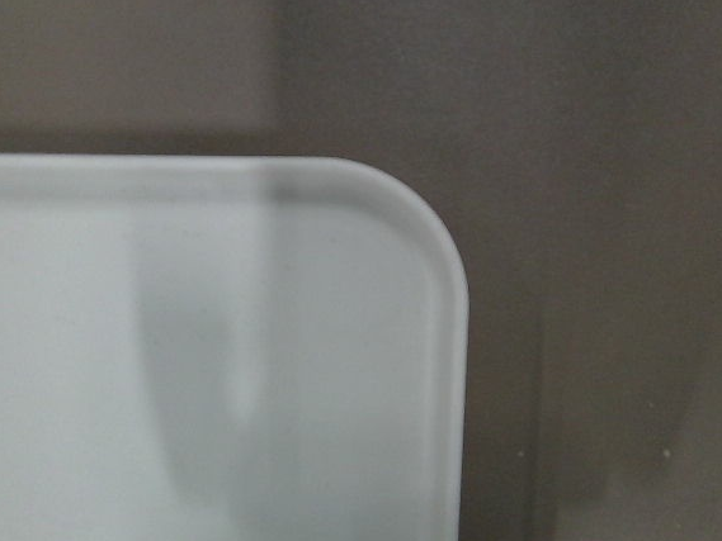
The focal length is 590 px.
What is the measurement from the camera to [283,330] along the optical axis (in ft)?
0.503

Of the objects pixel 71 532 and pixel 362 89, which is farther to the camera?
pixel 71 532

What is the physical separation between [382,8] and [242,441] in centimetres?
11.7

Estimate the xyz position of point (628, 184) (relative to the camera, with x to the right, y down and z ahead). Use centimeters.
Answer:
(6.5, -2.1, 14.3)

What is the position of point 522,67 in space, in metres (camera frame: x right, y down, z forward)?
(0.039, -0.049, 0.141)

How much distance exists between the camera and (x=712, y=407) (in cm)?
14.8

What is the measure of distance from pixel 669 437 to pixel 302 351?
0.317ft

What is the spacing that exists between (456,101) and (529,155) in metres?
0.022

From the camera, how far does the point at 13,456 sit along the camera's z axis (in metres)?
0.164

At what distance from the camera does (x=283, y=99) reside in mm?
146

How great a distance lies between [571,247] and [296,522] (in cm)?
10.3

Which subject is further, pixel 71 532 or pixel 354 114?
pixel 71 532

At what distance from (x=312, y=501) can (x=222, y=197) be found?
0.085 meters

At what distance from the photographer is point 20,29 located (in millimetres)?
149

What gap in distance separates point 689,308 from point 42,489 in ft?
0.590

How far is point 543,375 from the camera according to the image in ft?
0.494

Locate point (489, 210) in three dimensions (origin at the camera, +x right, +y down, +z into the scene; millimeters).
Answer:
(32, -15, 146)

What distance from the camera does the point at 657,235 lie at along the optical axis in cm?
14.4

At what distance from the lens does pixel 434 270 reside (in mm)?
148

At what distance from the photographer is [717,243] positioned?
0.143m
